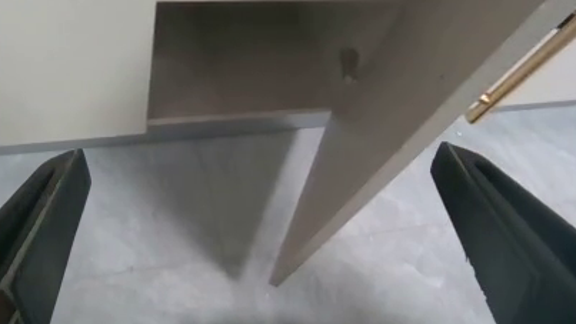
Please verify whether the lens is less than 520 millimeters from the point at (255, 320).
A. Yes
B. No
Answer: B. No
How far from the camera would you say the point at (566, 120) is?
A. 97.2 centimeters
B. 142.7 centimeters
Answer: B. 142.7 centimeters
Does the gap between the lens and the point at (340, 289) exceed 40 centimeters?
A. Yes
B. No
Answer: A. Yes
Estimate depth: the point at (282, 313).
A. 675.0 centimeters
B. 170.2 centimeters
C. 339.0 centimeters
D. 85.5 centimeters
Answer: D. 85.5 centimeters
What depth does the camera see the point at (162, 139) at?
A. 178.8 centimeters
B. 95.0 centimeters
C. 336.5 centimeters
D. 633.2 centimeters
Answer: B. 95.0 centimeters
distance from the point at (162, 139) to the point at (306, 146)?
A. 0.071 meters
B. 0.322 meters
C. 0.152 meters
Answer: B. 0.322 meters
